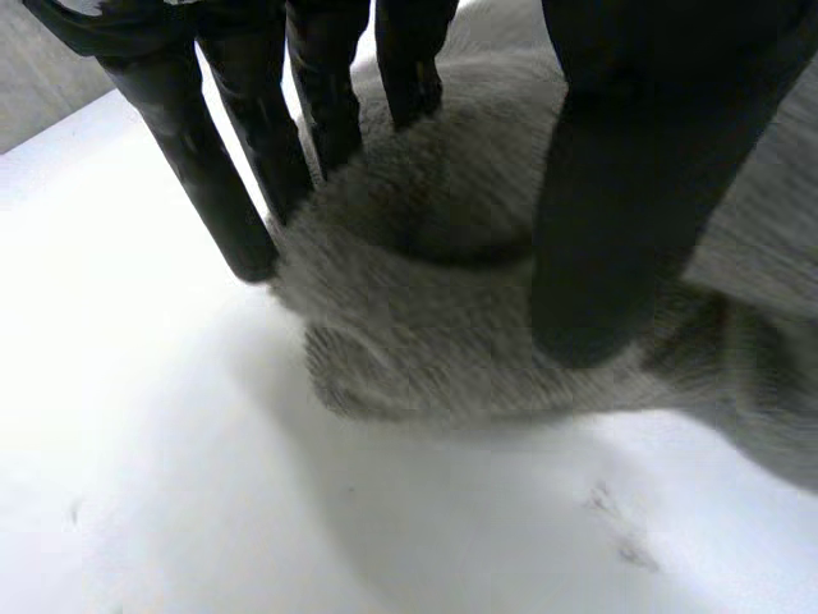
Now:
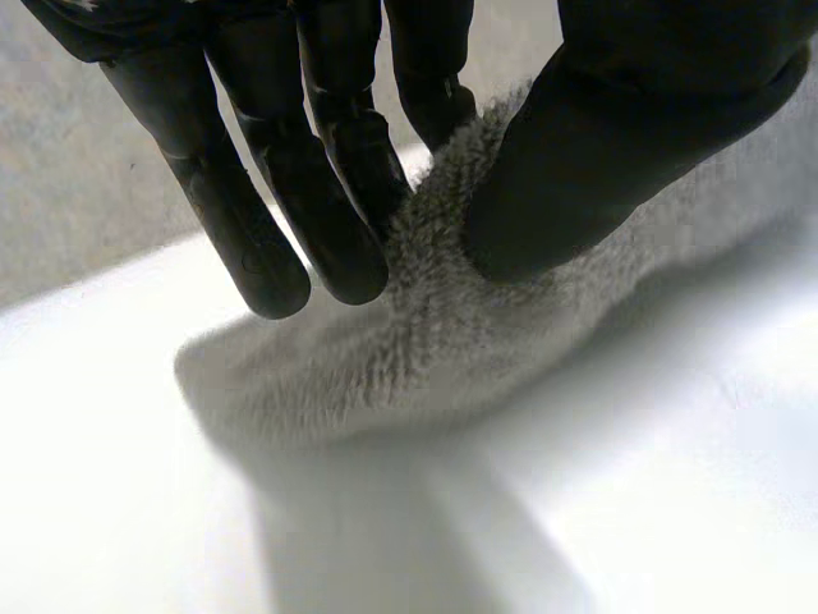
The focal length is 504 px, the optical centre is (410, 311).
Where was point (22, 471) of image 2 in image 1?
out of view
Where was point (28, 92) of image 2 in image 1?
out of view
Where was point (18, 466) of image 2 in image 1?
out of view
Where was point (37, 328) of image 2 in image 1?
out of view
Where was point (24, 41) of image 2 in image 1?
out of view
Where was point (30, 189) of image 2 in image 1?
out of view
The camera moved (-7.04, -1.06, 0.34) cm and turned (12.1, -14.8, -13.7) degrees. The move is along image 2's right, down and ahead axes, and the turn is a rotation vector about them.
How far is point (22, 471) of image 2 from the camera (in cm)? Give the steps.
In image 1: out of view, so can't triangulate
Depth by eye ~ 31.2 cm
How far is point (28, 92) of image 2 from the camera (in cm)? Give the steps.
In image 1: out of view, so can't triangulate
Depth by eye ~ 50.3 cm
